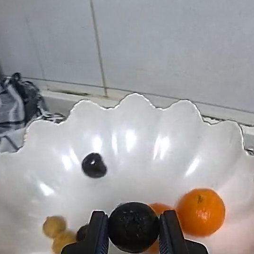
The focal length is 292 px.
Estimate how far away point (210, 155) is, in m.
0.312
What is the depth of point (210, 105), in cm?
33.9
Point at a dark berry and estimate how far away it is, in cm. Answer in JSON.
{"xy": [94, 166], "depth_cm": 32.5}
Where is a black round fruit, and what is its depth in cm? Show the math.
Pixel: (132, 226)
Edge pixels: (133, 201), (133, 253)
Apparent size = 253 - 201 = 52 px
Real size ≈ 2.2 cm
Depth = focal length · real size / apparent size = 292 · 2.2 / 52 = 12.4 cm
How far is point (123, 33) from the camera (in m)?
0.322
